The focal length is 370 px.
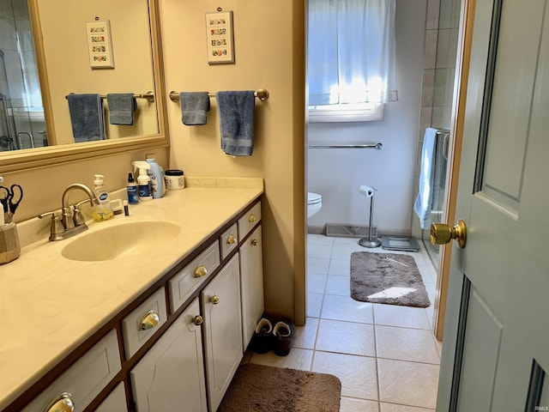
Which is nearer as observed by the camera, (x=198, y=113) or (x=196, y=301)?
(x=196, y=301)

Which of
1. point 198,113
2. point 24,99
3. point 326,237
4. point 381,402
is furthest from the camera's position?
point 326,237

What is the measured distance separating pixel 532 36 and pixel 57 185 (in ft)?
4.76

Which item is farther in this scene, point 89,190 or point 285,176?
point 285,176

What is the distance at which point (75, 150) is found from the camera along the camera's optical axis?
1411 mm

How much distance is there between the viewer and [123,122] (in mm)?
1745

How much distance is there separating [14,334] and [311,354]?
1513mm

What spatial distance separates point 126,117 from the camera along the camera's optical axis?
1765 millimetres

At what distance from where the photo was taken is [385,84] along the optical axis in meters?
3.16

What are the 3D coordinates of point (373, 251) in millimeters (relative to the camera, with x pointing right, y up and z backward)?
(883, -409, -3299)

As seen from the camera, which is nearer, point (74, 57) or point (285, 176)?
point (74, 57)

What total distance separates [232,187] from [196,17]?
0.88 metres

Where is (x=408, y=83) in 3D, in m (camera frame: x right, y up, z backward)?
(1.18, 1.08, -3.27)

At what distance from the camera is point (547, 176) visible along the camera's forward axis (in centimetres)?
54

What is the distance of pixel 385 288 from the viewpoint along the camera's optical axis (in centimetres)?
263

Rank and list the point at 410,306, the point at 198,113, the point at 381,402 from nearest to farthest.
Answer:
the point at 381,402, the point at 198,113, the point at 410,306

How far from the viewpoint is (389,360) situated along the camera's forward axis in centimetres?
189

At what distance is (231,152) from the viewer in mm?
1929

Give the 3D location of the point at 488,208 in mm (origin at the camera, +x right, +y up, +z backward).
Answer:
(425, -4, -735)

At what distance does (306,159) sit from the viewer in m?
2.01

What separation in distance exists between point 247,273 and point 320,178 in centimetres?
202

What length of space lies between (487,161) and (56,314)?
0.94 metres

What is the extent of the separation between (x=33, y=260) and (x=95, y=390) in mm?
505
